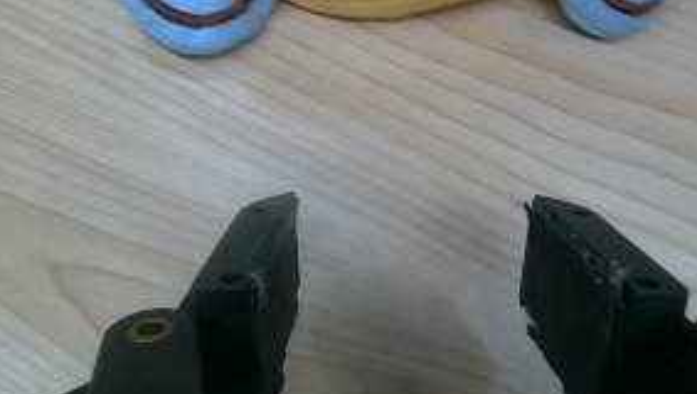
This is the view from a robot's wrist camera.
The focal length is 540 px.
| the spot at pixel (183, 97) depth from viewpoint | 14.9cm. |
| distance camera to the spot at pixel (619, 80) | 15.9cm. |
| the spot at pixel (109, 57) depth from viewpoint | 15.4cm. |
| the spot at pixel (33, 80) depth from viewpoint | 15.0cm. |
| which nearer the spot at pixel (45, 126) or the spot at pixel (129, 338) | The spot at pixel (129, 338). |
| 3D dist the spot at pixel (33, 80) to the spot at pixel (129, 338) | 11.4cm. |
